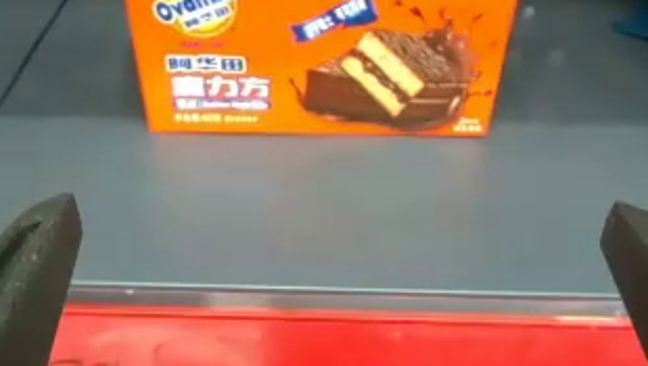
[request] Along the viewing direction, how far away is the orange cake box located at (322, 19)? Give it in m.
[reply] The camera is 0.340 m from the orange cake box located at (322, 19).
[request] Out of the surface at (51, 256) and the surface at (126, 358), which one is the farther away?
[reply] The surface at (126, 358).
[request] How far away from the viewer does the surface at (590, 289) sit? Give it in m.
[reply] Around 0.291 m.
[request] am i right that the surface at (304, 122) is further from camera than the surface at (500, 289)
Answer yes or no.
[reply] yes
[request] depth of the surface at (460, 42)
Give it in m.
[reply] Maybe 0.354 m.
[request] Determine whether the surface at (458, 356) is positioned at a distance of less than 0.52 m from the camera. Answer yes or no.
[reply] yes
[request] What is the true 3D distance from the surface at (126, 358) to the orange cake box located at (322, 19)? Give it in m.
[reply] I'd say 0.183 m.
